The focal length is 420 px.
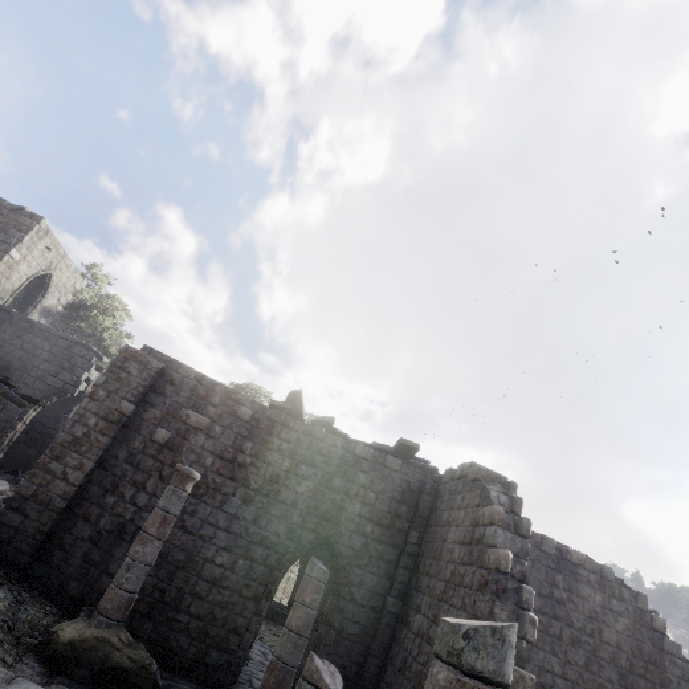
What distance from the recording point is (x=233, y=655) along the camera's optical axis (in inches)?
407

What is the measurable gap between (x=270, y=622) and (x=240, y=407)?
11.9 metres

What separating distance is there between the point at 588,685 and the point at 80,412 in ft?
52.0

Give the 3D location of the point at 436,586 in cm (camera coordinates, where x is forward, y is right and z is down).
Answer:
(976, 211, 560)

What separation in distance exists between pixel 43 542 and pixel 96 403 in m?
3.66

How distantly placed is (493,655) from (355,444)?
10.6 meters

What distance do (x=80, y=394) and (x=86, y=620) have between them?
16.4 metres

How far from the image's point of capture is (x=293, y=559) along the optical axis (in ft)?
37.9

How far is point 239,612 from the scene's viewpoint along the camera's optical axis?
1073 centimetres

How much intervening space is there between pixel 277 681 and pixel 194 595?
12.6ft

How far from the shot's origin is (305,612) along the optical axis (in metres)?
8.42

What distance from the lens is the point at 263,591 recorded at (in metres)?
11.0

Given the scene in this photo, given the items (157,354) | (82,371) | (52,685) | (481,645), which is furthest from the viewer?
(82,371)

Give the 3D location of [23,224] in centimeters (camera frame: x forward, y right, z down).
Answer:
(1999, -1555, -572)

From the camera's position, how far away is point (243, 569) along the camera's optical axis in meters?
11.2

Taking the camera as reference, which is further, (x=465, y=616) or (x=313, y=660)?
(x=465, y=616)

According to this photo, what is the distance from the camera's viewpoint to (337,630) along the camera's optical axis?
10979 millimetres

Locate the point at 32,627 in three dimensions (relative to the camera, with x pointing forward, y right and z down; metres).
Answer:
(8.32, -6.36, 5.79)

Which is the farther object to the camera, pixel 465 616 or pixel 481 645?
pixel 465 616

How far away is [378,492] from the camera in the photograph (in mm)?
12708

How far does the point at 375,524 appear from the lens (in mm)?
12295

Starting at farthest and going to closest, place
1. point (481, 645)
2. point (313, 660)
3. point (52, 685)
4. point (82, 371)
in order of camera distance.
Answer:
point (82, 371) → point (52, 685) → point (313, 660) → point (481, 645)

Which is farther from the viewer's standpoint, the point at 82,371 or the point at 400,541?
the point at 82,371
